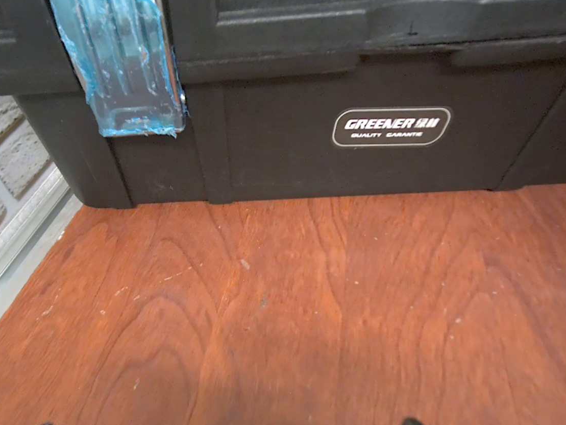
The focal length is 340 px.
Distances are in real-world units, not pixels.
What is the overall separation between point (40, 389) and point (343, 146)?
0.647ft

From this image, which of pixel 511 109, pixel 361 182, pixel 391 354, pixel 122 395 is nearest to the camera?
pixel 122 395

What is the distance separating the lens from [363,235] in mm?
215

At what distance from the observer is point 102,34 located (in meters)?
0.134

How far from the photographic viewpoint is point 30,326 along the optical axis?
171mm

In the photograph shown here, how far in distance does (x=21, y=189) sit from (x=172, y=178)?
0.168 meters

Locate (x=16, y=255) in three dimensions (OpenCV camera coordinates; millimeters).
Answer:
(-203, 31, 233)

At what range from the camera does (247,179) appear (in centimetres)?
21.3

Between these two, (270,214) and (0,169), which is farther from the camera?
(0,169)

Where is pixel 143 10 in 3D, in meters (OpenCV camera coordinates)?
(-0.055, -0.073, 0.131)

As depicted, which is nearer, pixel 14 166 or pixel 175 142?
pixel 175 142

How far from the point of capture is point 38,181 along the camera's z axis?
28.3 centimetres

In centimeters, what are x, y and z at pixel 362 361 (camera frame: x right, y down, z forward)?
(3.6, 6.6, 16.6)

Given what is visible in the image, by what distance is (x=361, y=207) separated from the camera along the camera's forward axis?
0.229 m

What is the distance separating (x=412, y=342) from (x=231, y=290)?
3.70 inches

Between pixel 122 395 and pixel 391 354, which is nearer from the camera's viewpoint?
pixel 122 395

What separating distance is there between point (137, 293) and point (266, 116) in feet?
0.381

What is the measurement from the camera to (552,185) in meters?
0.247

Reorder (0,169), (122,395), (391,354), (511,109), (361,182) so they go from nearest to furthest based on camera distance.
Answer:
(122,395), (391,354), (511,109), (361,182), (0,169)

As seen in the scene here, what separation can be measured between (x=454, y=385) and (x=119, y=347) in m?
0.161

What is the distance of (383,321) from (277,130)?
0.107 metres

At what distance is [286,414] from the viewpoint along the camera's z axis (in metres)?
0.149

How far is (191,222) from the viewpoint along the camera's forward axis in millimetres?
218
